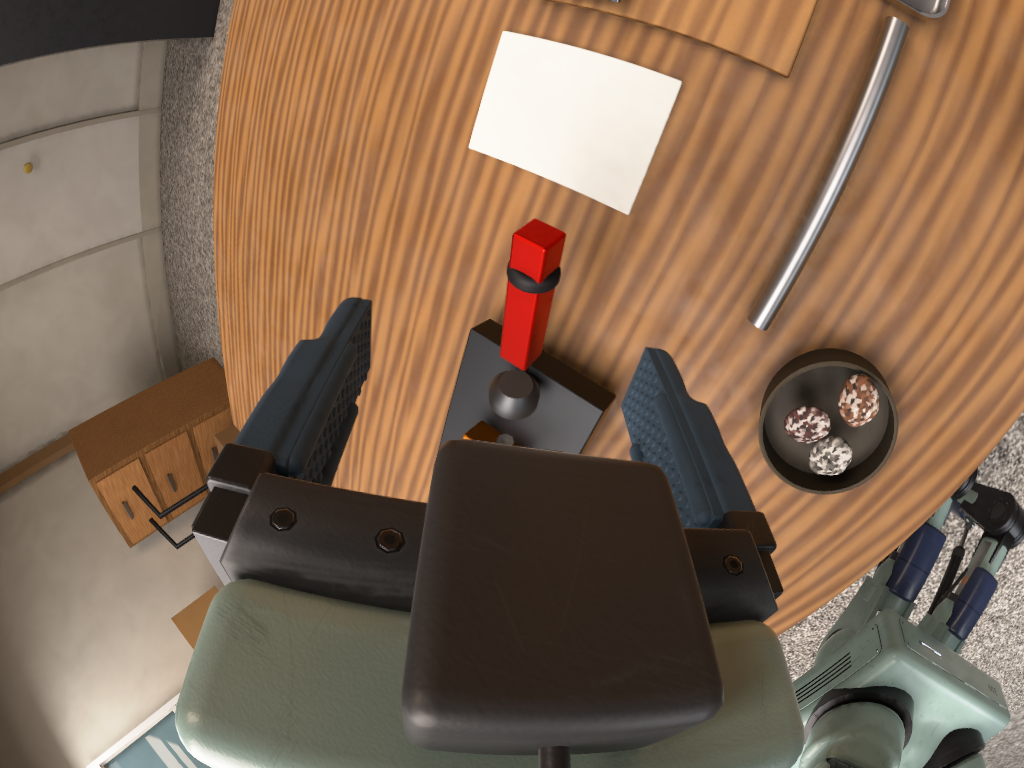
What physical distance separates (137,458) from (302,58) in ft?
9.050

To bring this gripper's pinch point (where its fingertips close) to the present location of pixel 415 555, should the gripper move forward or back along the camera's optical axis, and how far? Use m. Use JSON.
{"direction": "back", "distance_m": 0.093}

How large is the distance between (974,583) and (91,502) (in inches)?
179.88

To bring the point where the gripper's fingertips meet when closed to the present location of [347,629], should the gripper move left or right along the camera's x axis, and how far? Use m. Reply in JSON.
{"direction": "left", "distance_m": 0.020}

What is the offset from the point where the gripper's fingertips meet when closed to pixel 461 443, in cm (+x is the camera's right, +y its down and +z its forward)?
(-0.4, 1.7, -10.2)

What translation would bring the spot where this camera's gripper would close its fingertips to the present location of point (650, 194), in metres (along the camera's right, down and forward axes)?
(0.094, -0.115, 0.114)

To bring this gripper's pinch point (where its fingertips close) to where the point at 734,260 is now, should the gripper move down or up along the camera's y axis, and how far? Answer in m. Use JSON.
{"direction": "up", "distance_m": 0.069}

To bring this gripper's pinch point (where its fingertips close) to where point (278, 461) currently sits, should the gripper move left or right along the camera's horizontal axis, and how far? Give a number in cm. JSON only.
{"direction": "left", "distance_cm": 4.6}

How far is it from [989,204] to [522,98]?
1.069 ft

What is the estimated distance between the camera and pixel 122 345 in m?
2.897

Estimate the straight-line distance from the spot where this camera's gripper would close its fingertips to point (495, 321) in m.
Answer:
0.229

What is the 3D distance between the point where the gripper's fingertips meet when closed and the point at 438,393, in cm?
30.9

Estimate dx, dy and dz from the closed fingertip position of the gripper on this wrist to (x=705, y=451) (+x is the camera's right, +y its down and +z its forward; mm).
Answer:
(54, 28, -45)

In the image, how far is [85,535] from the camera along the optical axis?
218.0 cm

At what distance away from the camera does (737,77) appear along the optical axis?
0.208 metres

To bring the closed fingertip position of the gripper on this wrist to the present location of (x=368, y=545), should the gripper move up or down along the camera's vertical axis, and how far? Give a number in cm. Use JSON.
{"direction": "down", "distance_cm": 3.5}

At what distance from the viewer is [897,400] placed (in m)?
0.228

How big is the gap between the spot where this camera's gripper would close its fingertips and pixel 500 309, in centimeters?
22.3

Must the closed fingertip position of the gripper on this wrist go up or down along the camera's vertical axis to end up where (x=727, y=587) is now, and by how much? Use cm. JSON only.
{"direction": "down", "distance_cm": 4.6}

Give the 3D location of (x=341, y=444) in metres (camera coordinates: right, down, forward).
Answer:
(-0.049, 0.017, 0.122)
